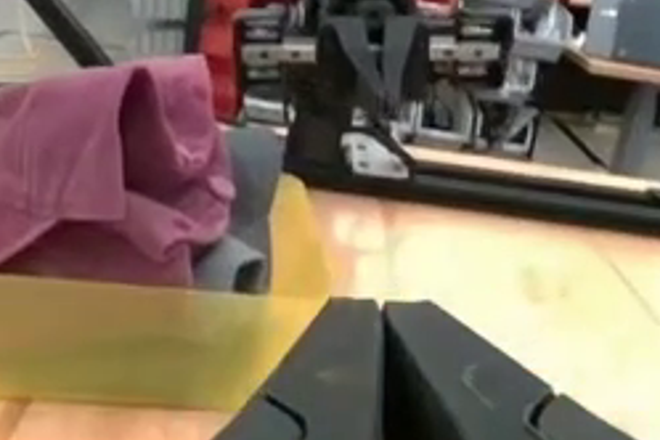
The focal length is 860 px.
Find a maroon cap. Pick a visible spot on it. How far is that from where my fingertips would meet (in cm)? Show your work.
Where the fingertips would meet: at (377, 317), depth: about 10.9 cm
Maroon cap: at (86, 192), depth: about 36.2 cm
Forward = object depth - fingertip depth = 36.2 - 10.9 = 25.3 cm
Right of the fingertips: about -9.8 cm
Down from the fingertips: about -0.9 cm
Straight-line distance = sqrt(forward^2 + right^2 + down^2) = sqrt(25.3^2 + (-9.8)^2 + (-0.9)^2) = 27.1 cm
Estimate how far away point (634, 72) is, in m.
1.938
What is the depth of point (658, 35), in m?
1.978
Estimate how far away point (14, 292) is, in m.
0.375
